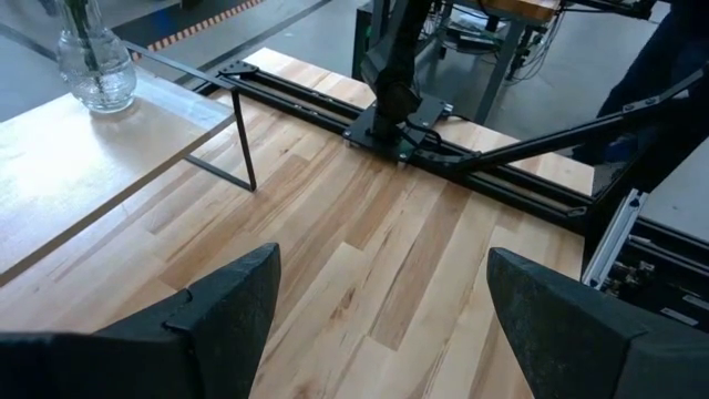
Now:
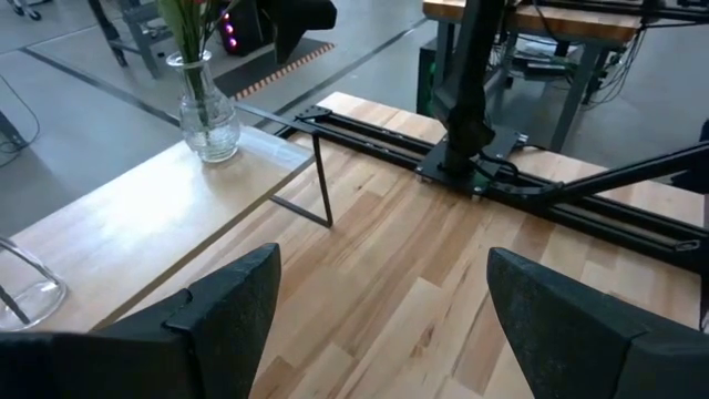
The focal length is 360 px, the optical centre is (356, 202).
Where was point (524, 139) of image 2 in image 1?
[450, 108]
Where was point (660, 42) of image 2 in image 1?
[576, 26]
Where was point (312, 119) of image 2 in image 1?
[237, 75]
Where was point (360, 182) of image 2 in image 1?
[287, 145]
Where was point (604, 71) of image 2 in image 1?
[527, 49]
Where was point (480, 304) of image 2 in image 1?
[398, 268]
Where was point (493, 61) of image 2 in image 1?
[428, 30]
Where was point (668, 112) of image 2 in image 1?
[576, 93]
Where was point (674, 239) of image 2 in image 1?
[567, 206]
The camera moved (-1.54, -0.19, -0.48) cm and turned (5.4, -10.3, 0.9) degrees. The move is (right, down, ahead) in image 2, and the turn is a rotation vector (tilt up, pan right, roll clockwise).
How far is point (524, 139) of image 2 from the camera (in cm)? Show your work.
In image 1: (450, 108)
Lens distortion: small
Without the rotation = (450, 108) rotated by (-5.4, 10.3, -0.9) degrees = (519, 137)
Shift in x = 519 - 524 = -5 px, too small to triangulate
Depth by eye ≈ 69.6 cm
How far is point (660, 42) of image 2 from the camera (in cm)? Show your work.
In image 1: (576, 26)
Lens distortion: small
Without the rotation = (576, 26) rotated by (-5.4, 10.3, -0.9) degrees = (661, 41)
Shift in x = 661 - 660 = 1 px, too small to triangulate
Depth by eye ≈ 278.3 cm
